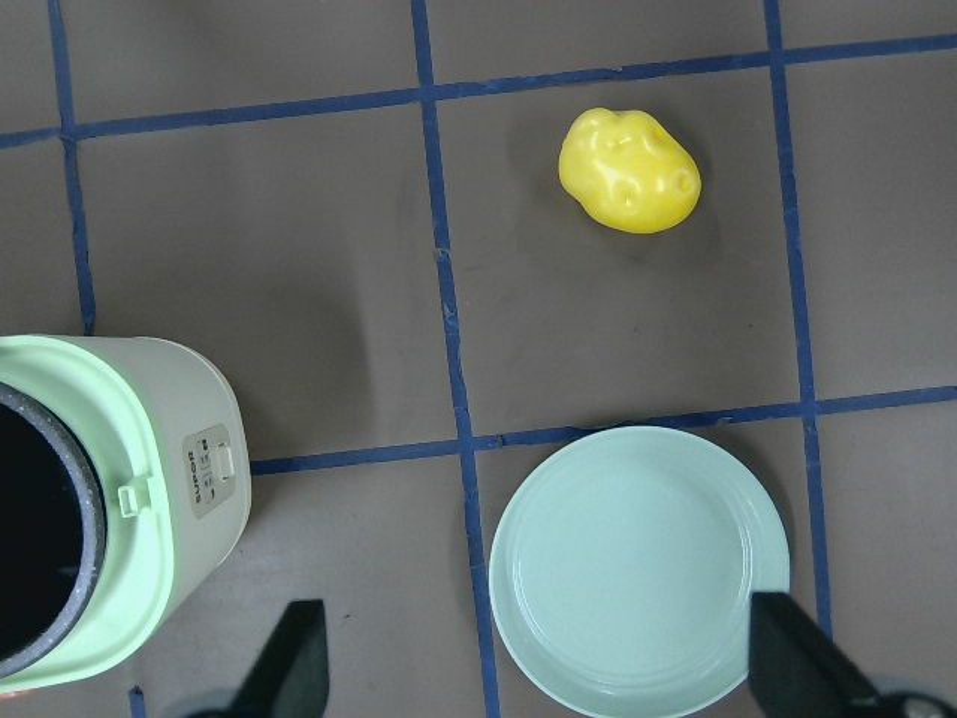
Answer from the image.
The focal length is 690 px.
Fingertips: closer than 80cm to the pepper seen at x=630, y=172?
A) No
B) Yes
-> B)
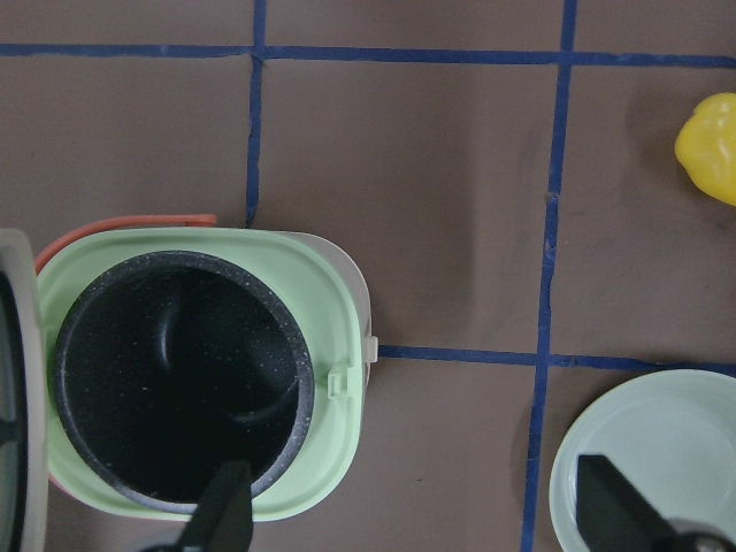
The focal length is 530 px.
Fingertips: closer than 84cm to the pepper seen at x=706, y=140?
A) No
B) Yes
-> B)
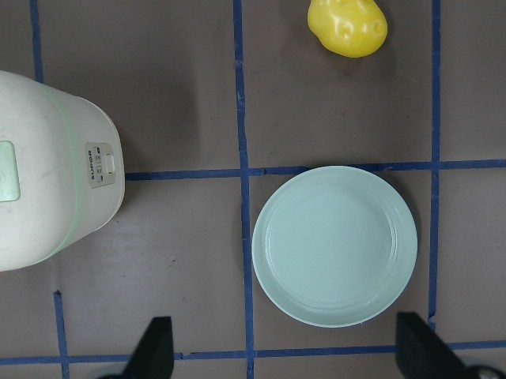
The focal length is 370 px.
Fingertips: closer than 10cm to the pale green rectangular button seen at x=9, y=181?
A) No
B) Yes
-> A)
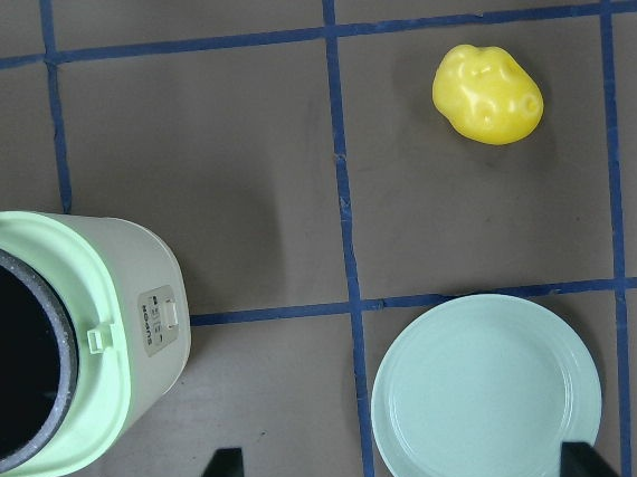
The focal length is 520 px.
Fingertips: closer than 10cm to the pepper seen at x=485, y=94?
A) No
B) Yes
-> A)
